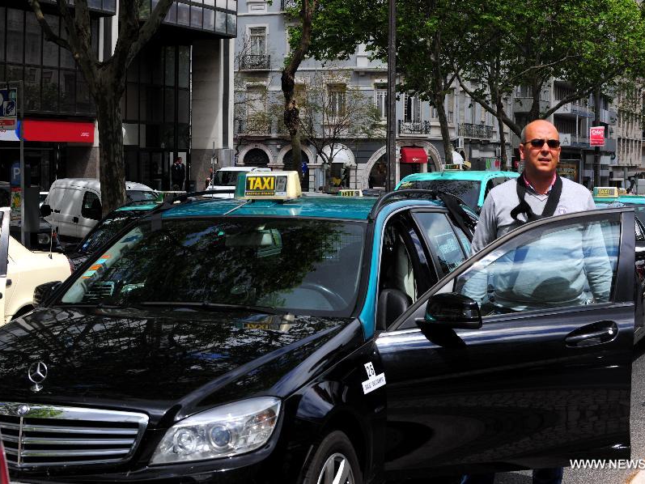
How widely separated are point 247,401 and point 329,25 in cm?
3359

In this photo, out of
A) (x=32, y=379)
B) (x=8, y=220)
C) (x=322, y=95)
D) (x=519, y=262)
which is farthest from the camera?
(x=322, y=95)

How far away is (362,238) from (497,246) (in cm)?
72

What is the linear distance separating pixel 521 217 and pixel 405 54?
3182 centimetres

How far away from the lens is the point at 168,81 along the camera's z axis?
154 ft

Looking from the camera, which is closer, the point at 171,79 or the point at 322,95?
the point at 171,79

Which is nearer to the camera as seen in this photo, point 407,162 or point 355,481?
point 355,481

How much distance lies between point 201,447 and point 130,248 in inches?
79.1

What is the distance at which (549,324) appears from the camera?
179 inches

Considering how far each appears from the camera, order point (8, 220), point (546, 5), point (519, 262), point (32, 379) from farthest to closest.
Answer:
point (546, 5), point (8, 220), point (519, 262), point (32, 379)

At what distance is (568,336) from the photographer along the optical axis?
14.7 feet

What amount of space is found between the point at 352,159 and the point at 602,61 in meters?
23.7

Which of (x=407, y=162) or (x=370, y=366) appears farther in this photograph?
(x=407, y=162)

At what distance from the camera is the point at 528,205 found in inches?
219

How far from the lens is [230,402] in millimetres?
3770

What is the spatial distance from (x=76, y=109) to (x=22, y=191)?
25.7m

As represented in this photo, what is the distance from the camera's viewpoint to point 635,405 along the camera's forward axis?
27.7ft

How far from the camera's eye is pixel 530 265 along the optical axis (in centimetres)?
477

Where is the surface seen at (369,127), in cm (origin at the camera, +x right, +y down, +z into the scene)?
(259, -632, 6051)

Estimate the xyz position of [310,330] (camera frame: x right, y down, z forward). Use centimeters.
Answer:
(-5, 36, 448)

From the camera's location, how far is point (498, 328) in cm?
456

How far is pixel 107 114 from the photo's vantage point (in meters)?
15.7

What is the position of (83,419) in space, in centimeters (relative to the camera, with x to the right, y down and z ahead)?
(-82, 61, 378)
